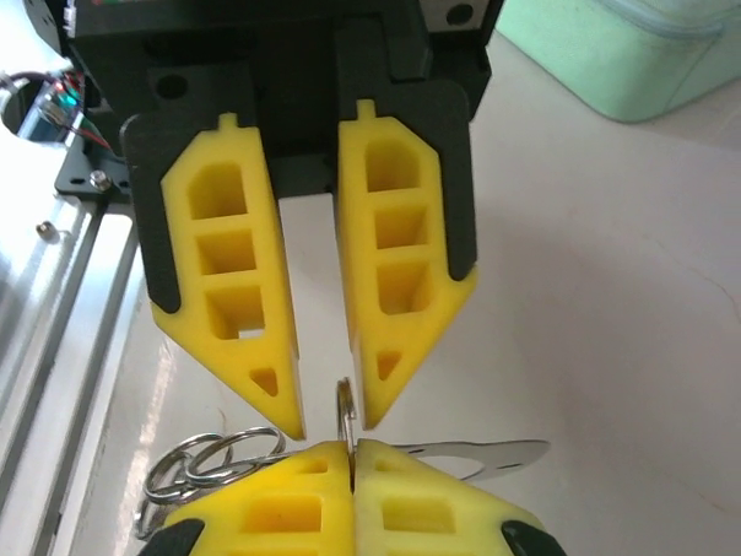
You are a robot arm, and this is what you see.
Estimate how much forward motion is left before the fingertips draw even with the mint-green pouch at column 638, row 58. I need it in centimetres. Number only.

35.4

Is the mint-green pouch at column 638, row 58 higher or lower than the gripper's aim point in the wrist camera, and by what distance (centimetres)? Number only. Positive means down.

-6.9

left or right to line up w/ the mint-green pouch at column 638, row 58?

right

